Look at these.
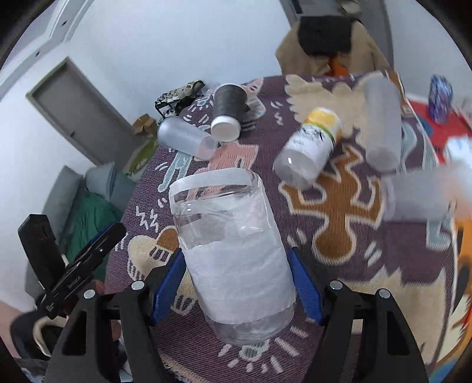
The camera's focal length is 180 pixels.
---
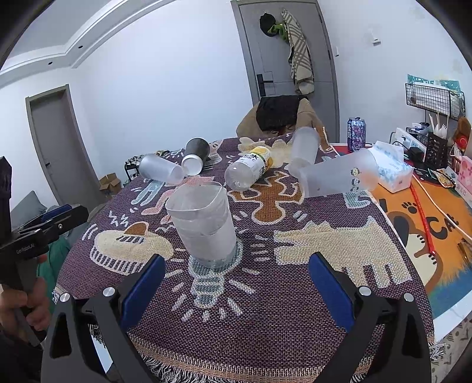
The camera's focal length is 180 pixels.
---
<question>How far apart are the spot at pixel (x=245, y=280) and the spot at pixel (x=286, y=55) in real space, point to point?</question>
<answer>1895 mm</answer>
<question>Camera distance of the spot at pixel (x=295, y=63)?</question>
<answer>1213 mm</answer>
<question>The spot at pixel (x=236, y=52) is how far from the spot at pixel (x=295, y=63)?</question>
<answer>580 mm</answer>
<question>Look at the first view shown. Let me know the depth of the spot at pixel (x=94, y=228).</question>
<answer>1197 mm</answer>
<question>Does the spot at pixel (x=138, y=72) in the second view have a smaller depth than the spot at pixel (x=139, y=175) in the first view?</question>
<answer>Yep</answer>
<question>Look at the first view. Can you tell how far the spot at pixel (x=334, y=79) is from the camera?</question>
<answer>311 mm</answer>
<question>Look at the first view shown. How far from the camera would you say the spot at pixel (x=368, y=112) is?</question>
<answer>218 mm</answer>
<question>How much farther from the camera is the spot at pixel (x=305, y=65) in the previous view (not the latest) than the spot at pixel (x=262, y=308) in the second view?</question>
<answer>502 mm</answer>
